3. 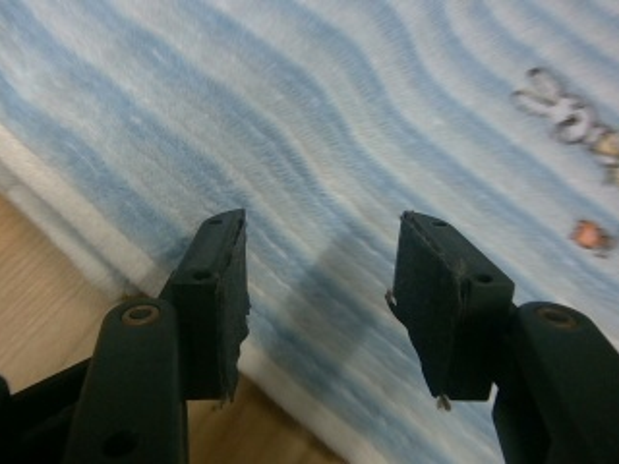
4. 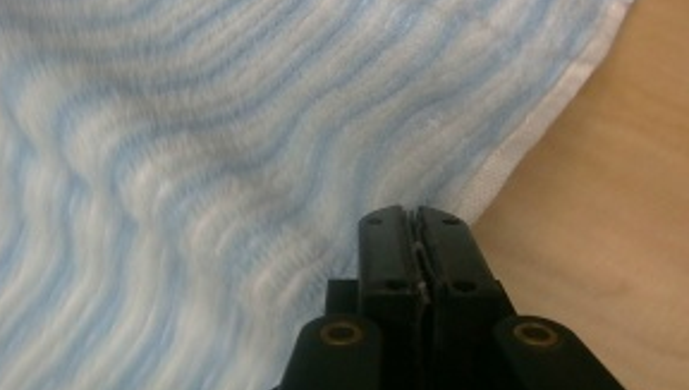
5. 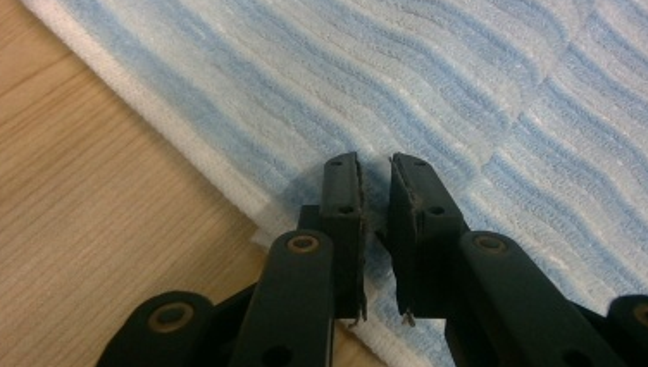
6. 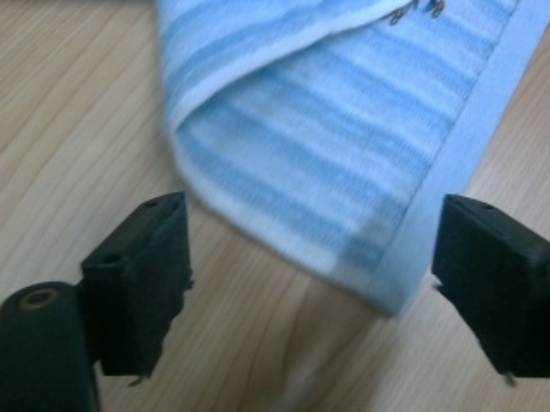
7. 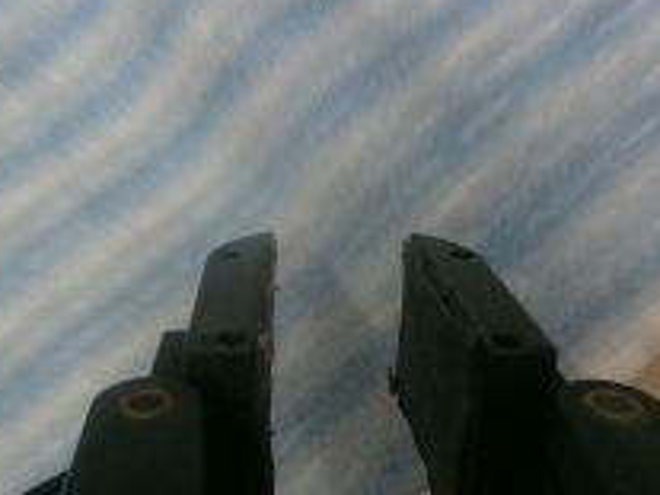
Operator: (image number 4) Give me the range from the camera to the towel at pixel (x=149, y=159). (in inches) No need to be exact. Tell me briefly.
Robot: Maybe 6 in.
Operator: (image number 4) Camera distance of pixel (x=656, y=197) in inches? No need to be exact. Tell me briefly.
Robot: Roughly 7 in.
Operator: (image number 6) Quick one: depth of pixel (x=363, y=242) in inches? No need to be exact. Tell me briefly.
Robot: Approximately 5 in.
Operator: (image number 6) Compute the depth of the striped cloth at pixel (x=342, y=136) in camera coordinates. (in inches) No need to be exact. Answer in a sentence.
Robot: The depth is 5 in.
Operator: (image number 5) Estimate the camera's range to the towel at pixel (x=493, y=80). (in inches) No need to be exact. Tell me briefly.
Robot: 5 in or so.
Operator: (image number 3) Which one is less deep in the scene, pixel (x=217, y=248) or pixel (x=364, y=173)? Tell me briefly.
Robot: Should be pixel (x=217, y=248).
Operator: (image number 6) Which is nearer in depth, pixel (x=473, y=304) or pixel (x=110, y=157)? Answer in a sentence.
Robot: Pixel (x=473, y=304) is nearer the lens.
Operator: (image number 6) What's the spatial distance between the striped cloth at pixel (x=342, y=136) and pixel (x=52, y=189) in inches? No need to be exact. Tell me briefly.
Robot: Roughly 4 in in a straight line.
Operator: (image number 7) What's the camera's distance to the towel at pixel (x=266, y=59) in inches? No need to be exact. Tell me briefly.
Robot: About 5 in.
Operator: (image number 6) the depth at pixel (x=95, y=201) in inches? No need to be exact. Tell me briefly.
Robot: About 5 in from the camera.
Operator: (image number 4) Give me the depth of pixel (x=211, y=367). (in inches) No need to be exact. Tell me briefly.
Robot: About 5 in from the camera.
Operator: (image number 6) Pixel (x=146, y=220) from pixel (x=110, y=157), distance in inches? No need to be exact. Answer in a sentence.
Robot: I get 2 in.
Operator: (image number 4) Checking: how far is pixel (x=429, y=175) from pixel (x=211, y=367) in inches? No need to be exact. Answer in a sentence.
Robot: I get 3 in.
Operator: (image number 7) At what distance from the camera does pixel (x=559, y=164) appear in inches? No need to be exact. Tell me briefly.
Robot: About 6 in from the camera.
